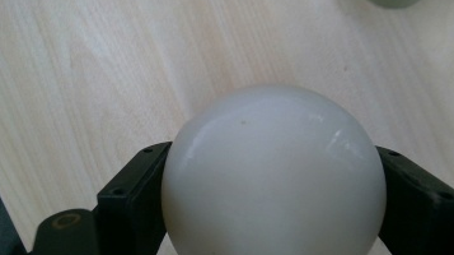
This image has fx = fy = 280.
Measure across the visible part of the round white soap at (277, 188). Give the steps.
Physical size ~ 6.2 cm
Edge pixels: (163, 188), (384, 188)
Size in pixels = 384 - 163 = 221 px
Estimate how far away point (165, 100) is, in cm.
13.8
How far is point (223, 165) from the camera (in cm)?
7.1
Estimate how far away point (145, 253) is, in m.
0.073
